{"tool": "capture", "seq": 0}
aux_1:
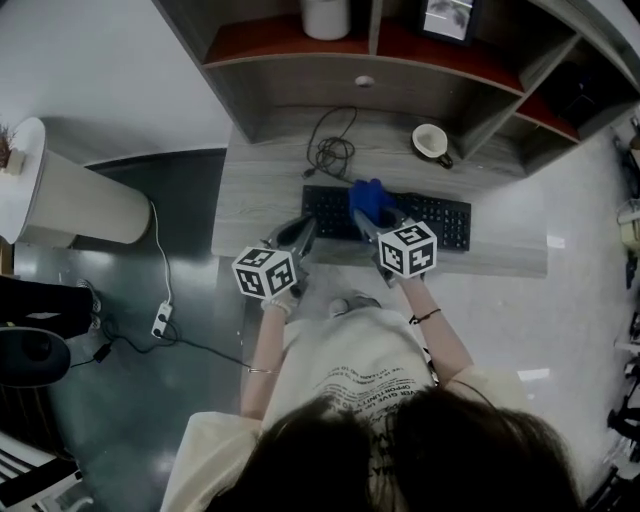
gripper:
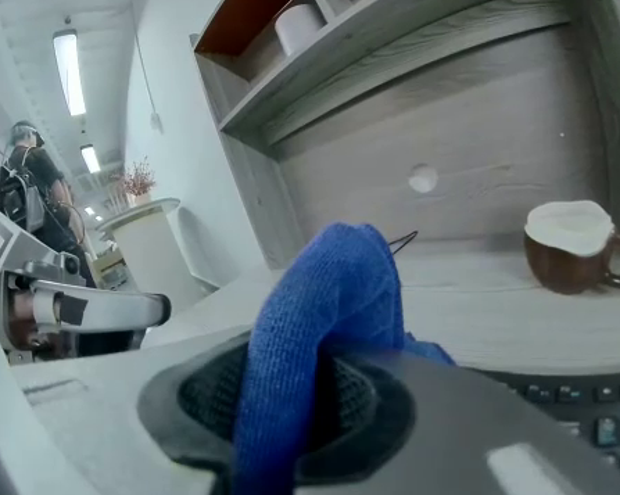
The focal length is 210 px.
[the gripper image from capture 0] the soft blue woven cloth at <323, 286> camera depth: 9.1 cm
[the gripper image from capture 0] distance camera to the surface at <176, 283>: 96.9 cm
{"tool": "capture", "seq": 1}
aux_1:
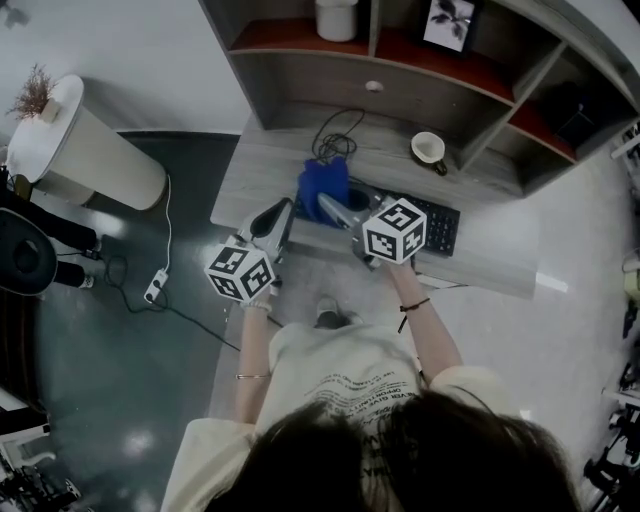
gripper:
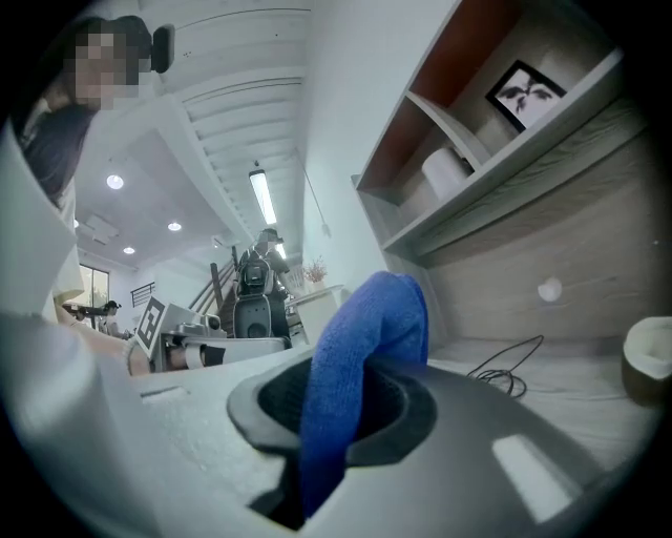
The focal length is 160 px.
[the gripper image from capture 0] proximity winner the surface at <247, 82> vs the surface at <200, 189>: the surface at <247, 82>
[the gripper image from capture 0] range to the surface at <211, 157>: 81.2 cm
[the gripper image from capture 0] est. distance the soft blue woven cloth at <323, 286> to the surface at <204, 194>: 111.2 cm
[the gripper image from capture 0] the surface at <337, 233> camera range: 10.7 cm
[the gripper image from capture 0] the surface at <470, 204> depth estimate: 29.7 cm
